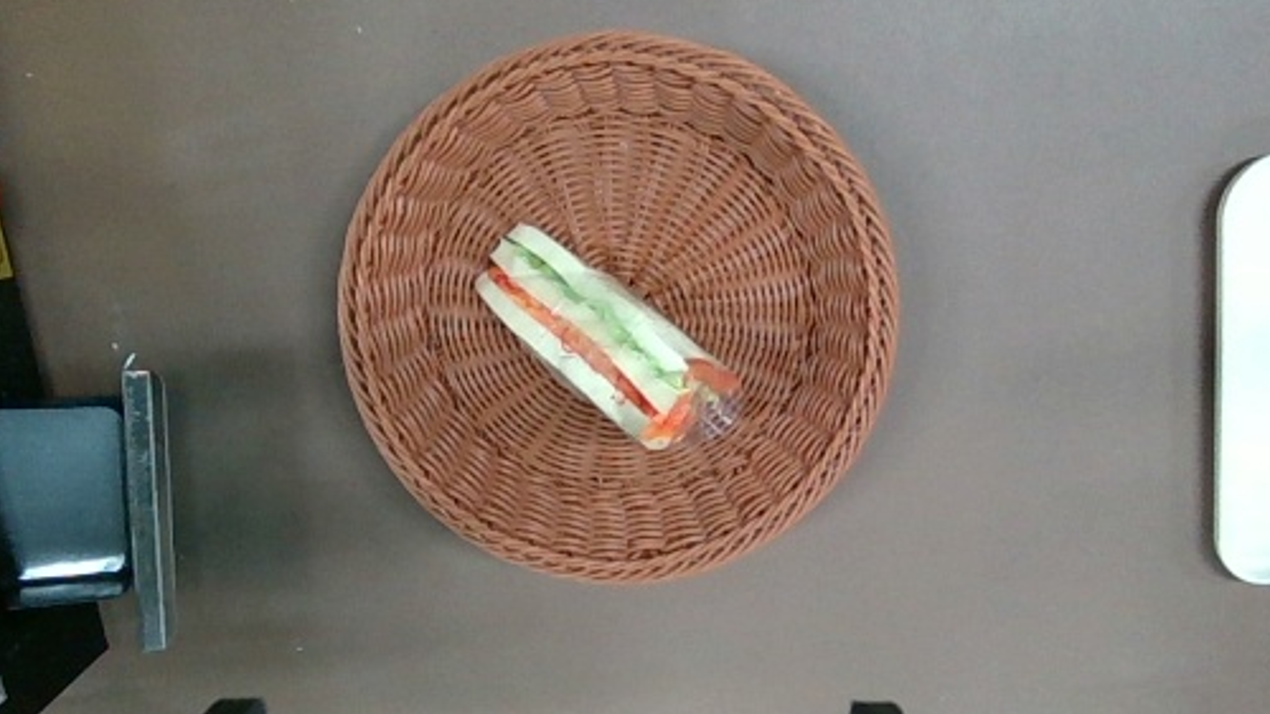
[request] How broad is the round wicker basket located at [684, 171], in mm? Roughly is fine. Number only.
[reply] 291
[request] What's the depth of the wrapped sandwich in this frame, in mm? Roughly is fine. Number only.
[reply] 466
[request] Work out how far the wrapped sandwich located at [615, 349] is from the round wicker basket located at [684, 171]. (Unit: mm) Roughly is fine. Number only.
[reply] 128
